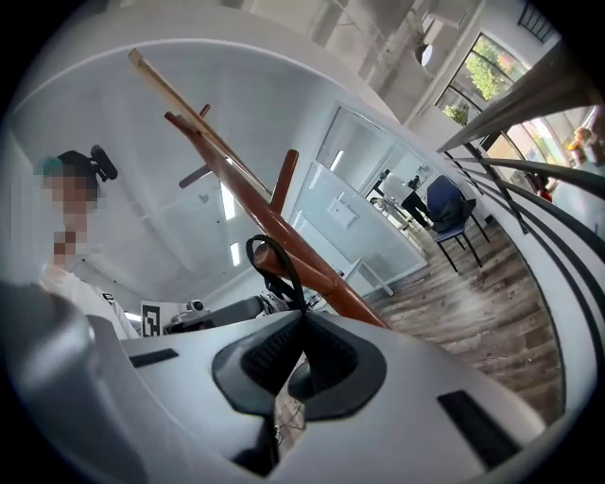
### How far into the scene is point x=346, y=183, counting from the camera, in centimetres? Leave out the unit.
200.2

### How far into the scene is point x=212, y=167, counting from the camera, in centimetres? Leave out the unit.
22.1

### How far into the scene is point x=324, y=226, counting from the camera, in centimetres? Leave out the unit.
263.3

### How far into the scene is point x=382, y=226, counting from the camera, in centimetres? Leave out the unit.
188.3

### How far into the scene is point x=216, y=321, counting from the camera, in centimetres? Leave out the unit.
14.7

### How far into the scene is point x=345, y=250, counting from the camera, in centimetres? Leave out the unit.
251.7

